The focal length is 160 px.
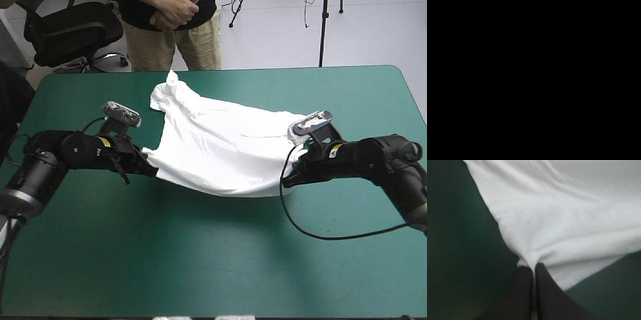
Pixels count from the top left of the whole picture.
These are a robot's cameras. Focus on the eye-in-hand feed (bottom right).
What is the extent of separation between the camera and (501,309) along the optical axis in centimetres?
6.5

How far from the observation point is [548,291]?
0.261 feet

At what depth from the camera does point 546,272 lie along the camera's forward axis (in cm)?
9.8

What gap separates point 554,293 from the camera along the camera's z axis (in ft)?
0.256

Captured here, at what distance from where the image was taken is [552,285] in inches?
3.40

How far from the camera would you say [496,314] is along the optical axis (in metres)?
0.062

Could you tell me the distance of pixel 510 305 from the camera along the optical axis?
69 mm
